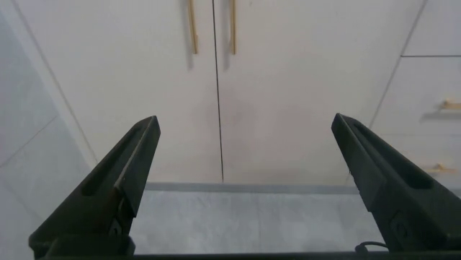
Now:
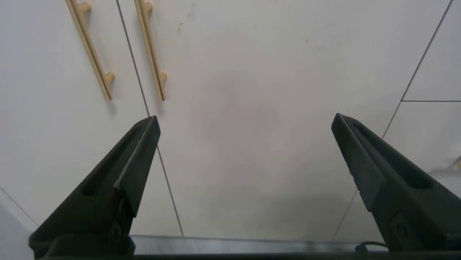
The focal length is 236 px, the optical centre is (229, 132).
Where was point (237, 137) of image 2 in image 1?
[279, 87]
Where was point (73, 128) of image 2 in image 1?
[159, 82]
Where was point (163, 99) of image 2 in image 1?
[234, 54]
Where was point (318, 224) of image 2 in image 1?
[334, 167]
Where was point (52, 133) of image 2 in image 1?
[141, 86]
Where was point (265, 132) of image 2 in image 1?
[300, 82]
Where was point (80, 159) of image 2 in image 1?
[157, 108]
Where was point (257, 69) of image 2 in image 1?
[300, 33]
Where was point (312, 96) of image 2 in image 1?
[335, 53]
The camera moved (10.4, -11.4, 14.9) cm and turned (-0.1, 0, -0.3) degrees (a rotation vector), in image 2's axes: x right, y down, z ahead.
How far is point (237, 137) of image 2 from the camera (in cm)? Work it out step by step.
In image 1: (279, 87)
Lens distortion: small
With the camera's turn undone = (279, 87) rotated by (0.1, 0, 0.3) degrees = (279, 87)
Disparity in y = 87 − 137 = -50 px
Pixels from centre = 87 − 132 = -45 px
Depth = (focal length × move down − pixels from centre × move ahead) / disparity = (236 × (-11.4) − (-45) × 14.9) / (-50) = (-2690.4 − (-670.5)) / (-50) = -2019.9 / (-50) = 40.4 cm
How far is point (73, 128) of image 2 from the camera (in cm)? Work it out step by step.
In image 1: (159, 82)
Lens distortion: small
With the camera's turn undone = (159, 82) rotated by (0.1, 0, 0.3) degrees = (159, 81)
Disparity in x = 159 − 73 = 86 px
Pixels from centre = 159 − 229 = -70 px
Depth = (focal length × move right − pixels from centre × move ahead) / disparity = (236 × 10.4 − (-70) × 14.9) / 86 = (2454.4 − (-1043)) / 86 = 3497.4 / 86 = 40.7 cm
